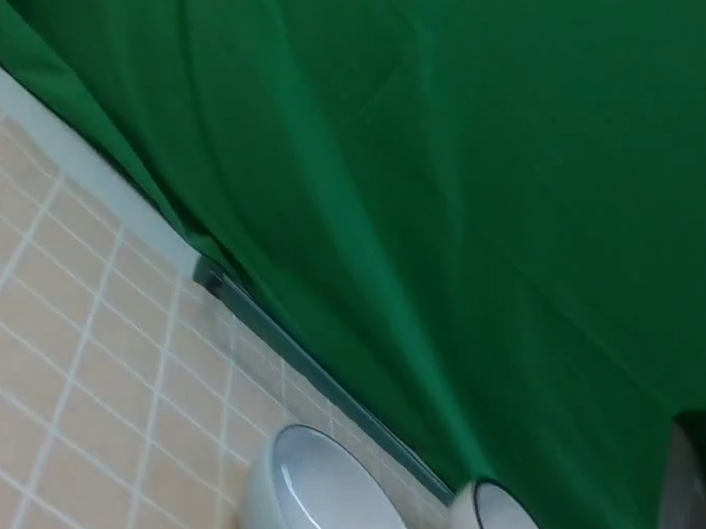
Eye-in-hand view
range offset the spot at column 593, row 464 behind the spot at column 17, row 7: 173 millimetres
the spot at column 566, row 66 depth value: 639 millimetres
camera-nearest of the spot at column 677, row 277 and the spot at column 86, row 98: the spot at column 86, row 98
